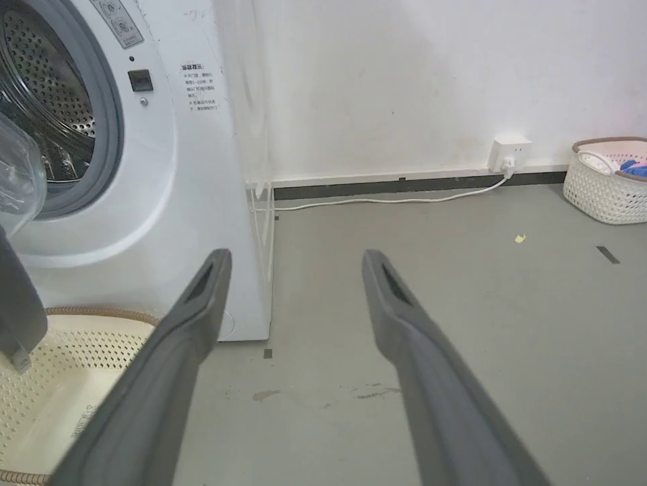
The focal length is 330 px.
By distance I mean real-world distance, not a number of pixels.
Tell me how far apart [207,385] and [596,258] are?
0.897 meters

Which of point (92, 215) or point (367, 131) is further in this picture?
point (367, 131)

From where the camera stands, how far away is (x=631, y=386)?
574 millimetres

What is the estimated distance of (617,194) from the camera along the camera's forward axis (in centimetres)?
86.7

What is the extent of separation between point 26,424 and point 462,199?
1.127 meters

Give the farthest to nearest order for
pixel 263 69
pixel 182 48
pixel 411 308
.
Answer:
pixel 263 69, pixel 182 48, pixel 411 308

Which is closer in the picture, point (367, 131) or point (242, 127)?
point (242, 127)

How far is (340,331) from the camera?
0.656 m

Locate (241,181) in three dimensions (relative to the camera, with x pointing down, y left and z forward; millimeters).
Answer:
(-75, 100, 396)

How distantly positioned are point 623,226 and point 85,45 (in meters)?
1.189

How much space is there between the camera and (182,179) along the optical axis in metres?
0.384

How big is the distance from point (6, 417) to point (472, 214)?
3.591 feet

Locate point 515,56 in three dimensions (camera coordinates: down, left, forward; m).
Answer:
(-0.462, -0.476, 0.847)

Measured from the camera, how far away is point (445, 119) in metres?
0.923

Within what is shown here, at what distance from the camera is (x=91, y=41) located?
0.998ft

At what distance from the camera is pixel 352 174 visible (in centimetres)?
99.4

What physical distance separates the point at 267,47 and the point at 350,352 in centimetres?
71.0

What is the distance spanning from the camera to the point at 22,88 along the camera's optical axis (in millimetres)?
572

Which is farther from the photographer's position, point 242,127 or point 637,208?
point 637,208

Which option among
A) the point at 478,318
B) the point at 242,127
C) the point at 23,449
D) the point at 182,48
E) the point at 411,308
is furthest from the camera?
the point at 478,318

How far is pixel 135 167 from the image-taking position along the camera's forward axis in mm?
390

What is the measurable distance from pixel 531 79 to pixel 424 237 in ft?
1.612

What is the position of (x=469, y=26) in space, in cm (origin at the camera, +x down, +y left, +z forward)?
(-50.8, -34.2, 79.5)
